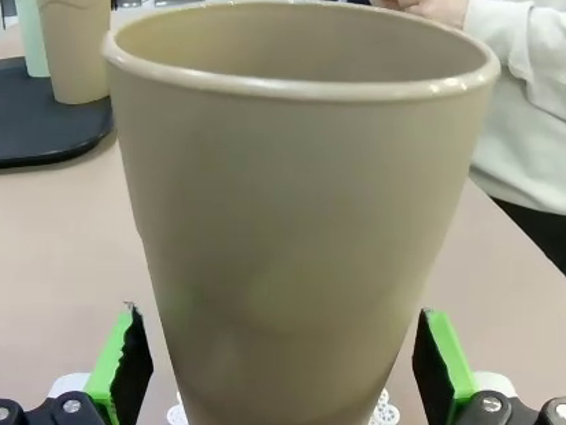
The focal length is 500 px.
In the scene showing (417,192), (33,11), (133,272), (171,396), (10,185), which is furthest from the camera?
(33,11)

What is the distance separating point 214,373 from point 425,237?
55 millimetres

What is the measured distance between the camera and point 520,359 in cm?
22.6

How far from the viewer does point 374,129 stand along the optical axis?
6.8 cm

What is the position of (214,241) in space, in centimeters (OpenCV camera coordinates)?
(-1.1, 0.5, 8.2)

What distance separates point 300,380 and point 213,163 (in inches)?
2.11

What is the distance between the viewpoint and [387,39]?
5.24 inches

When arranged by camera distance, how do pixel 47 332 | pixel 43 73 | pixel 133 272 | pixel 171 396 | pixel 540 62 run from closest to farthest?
pixel 171 396, pixel 47 332, pixel 133 272, pixel 540 62, pixel 43 73

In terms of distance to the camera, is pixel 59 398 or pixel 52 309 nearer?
pixel 59 398

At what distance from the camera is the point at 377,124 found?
0.223 feet

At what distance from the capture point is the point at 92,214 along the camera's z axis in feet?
1.052

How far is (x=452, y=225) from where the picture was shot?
1.080ft

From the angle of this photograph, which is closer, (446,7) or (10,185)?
(10,185)

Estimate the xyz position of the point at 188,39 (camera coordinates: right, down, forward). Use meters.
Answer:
(-0.024, -0.044, 0.121)

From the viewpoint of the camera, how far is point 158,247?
0.308 feet

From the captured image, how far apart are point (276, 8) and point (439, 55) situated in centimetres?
5.0

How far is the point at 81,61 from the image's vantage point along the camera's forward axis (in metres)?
0.460

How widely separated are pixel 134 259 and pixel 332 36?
19.3cm

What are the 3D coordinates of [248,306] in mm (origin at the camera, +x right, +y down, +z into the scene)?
(-6, 17, 89)

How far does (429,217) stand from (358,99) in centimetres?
3.0

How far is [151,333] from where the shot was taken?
23.7cm

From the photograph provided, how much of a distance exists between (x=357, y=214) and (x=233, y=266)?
0.023 m

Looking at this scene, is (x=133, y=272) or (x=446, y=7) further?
(x=446, y=7)
